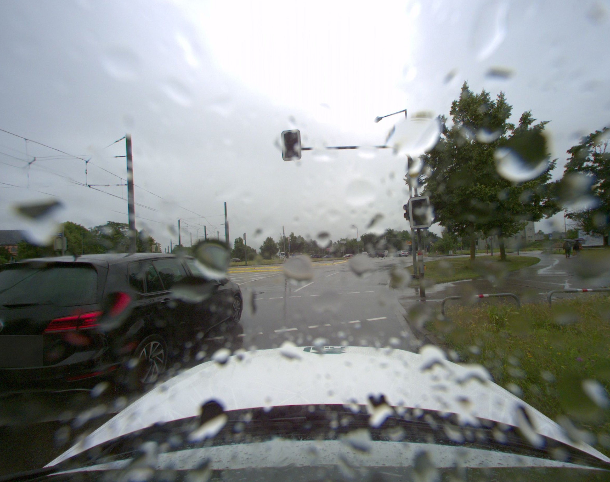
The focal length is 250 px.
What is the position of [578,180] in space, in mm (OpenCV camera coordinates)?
(39737, -8608, 34483)

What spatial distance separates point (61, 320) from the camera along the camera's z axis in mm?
2256

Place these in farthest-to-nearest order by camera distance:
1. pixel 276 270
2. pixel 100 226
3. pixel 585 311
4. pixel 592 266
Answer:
pixel 100 226 → pixel 276 270 → pixel 592 266 → pixel 585 311

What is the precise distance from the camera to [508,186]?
1458 cm

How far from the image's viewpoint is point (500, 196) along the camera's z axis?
13320 millimetres

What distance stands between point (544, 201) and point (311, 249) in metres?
24.8

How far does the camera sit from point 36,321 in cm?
216

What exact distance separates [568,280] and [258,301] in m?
11.1

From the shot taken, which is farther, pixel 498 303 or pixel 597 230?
pixel 597 230

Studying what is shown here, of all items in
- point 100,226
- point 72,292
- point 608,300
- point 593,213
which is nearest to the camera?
point 72,292

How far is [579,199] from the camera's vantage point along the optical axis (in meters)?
34.3

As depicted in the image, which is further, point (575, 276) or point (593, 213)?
point (593, 213)

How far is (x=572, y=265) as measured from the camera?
14.2 m

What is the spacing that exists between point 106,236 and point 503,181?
308 feet

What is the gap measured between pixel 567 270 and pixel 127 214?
23416mm

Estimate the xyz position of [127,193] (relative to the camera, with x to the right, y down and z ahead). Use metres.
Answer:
(-9.94, -2.59, 15.14)

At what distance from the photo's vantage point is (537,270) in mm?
13131

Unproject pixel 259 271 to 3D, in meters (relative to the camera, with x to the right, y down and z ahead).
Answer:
(-3.80, 2.57, 21.87)

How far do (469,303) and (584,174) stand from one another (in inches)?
1903

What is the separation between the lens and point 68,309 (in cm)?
239

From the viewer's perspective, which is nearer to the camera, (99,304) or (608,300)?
(99,304)

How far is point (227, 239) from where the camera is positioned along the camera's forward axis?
35526mm

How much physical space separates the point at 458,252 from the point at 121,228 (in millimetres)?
88947
